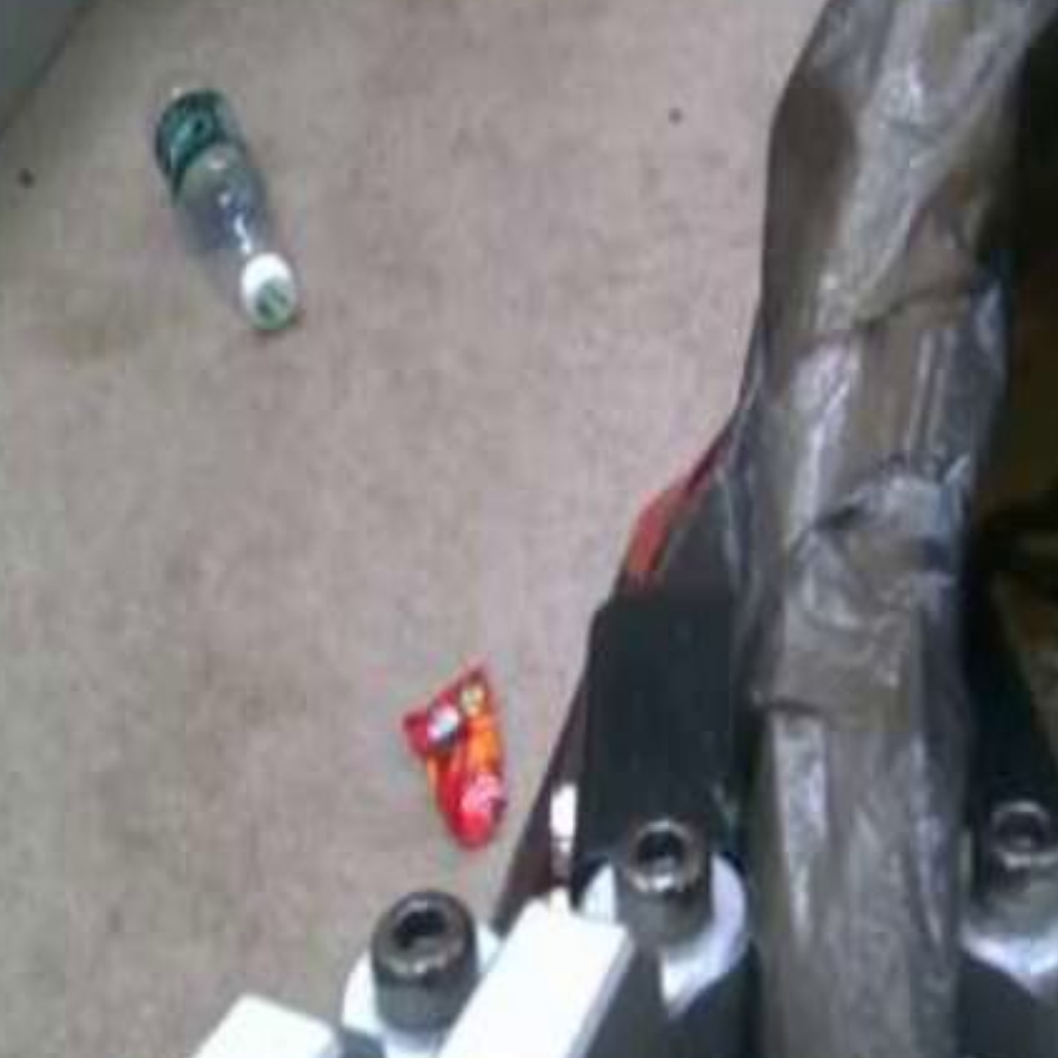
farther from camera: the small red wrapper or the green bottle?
the green bottle
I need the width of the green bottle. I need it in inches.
2.3 inches
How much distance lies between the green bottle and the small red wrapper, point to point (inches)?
14.7 inches
